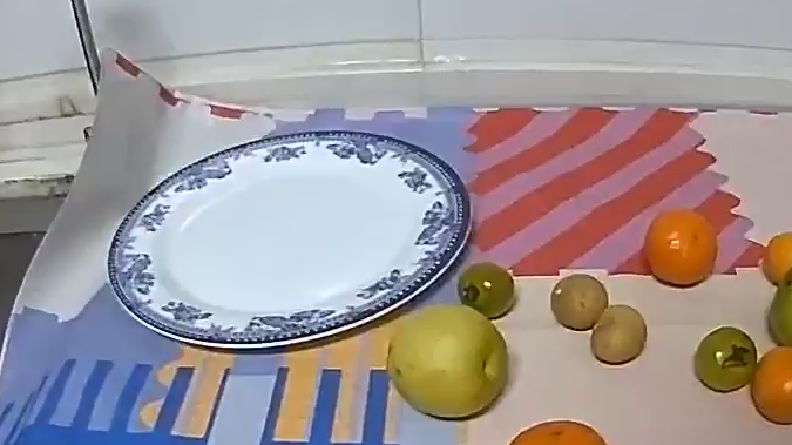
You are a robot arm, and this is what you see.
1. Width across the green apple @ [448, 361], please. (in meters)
0.051 meters.
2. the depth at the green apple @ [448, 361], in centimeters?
29.2 centimeters.
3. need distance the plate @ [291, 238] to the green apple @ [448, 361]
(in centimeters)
17.7 centimeters.
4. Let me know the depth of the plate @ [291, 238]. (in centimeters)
42.8 centimeters.
